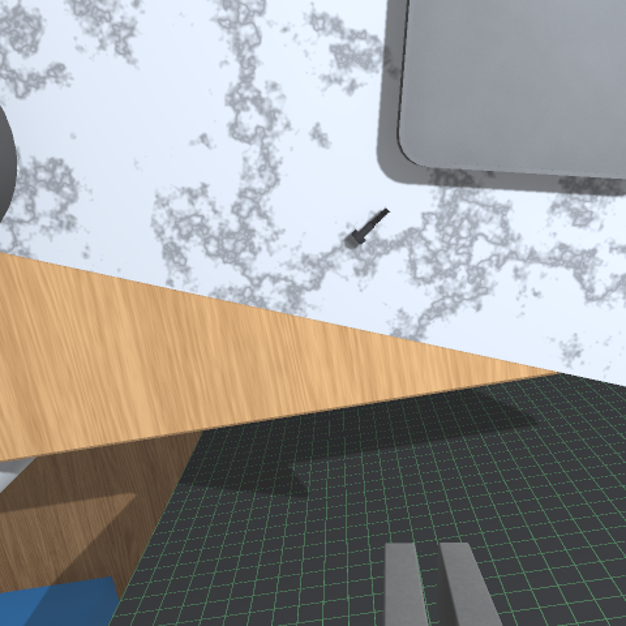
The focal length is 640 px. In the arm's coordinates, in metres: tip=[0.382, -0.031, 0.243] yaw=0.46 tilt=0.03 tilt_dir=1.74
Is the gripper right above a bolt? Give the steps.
Bolt: at (368, 227)
Spot straight below the gripper: (370, 313)
Gap right in the image ≈ -0.002 m
Gap up in the image ≈ 0.044 m
Image right, in the arm's axes = (cos(yaw), sin(yaw)) = (cos(0.46), sin(0.46)) = (0.896, 0.444)
Image up, in the arm's axes = (-sin(yaw), cos(yaw)) = (-0.444, 0.896)
Move = gap right × image right + gap up × image up = -0.002 × (0.896, 0.444) + 0.044 × (-0.444, 0.896) = (-0.021, 0.039) m
Goal = tip + move = (0.382, -0.031) + (-0.021, 0.039) = (0.361, 0.008) m
Length of the move = √((-0.021)² + 0.039²) = 0.044 m
Lined up (within 0.02 m)? 0.044 ≥ 0.02, so no
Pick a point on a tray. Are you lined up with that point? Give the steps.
Tray: at (551, 85)
Spot straight below the gripper: (370, 313)
Gap right in the image ≈ 0.084 m
Gap up in the image ≈ 0.109 m
Image right, in the arm's axes = (cos(yaw), sin(yaw)) = (cos(0.46), sin(0.46)) = (0.896, 0.444)
Image up, in the arm's axes = (-sin(yaw), cos(yaw)) = (-0.444, 0.896)
Move = gap right × image right + gap up × image up = 0.084 × (0.896, 0.444) + 0.109 × (-0.444, 0.896) = (0.027, 0.135) m
Goal = tip + move = (0.382, -0.031) + (0.027, 0.135) = (0.409, 0.104) m
Length of the move = √(0.027² + 0.135²) = 0.138 m
Lined up (within 0.02 m)? 0.138 ≥ 0.02, so no
